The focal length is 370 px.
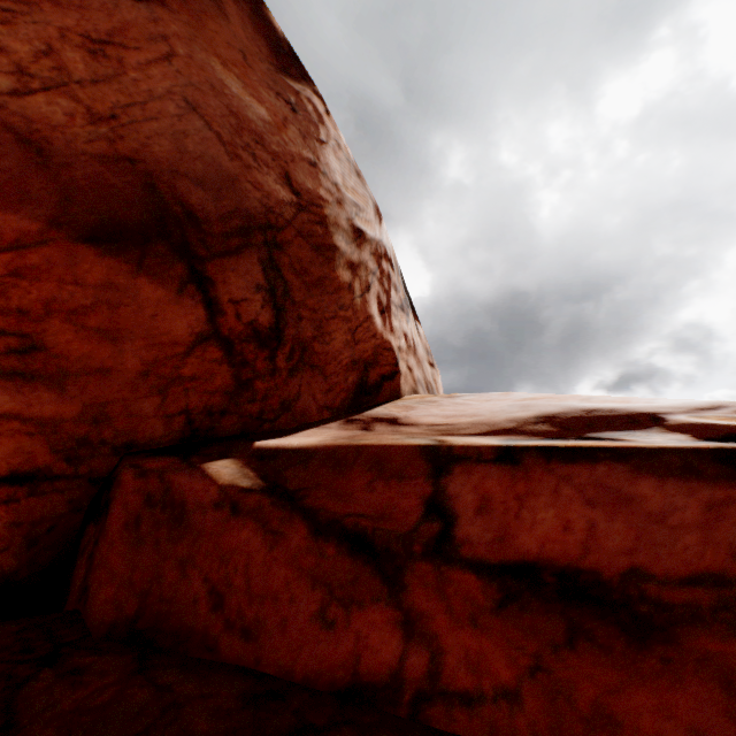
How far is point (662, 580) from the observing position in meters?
2.66

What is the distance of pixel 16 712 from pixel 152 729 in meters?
1.04

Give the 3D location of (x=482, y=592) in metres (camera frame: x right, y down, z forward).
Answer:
(0.92, 1.81, 2.96)

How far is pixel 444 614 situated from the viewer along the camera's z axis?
115 inches

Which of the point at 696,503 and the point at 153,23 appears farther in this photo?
the point at 153,23

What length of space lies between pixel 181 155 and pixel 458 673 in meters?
6.51

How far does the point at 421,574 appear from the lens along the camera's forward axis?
10.4 feet

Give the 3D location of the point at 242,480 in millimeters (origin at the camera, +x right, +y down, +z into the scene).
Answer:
(-1437, 1279, 4199)

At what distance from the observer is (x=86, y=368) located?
4.53 metres

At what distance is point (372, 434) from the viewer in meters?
5.29

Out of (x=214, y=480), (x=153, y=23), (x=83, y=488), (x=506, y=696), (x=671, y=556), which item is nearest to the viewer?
(x=506, y=696)

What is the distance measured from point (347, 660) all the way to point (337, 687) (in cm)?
17

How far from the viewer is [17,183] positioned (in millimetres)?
4191

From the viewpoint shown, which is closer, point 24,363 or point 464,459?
point 464,459

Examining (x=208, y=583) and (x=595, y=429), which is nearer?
(x=208, y=583)

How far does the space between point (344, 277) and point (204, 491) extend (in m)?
4.31

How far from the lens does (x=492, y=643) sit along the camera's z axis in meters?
2.72

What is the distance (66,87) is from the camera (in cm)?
470

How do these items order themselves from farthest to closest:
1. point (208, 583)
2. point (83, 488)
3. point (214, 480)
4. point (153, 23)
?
1. point (153, 23)
2. point (83, 488)
3. point (214, 480)
4. point (208, 583)

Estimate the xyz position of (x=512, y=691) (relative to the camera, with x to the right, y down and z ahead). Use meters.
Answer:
(0.99, 2.21, 2.51)

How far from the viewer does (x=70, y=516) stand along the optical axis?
479 centimetres

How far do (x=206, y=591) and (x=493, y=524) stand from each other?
2711 millimetres

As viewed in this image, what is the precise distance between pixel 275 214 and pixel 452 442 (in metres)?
4.11
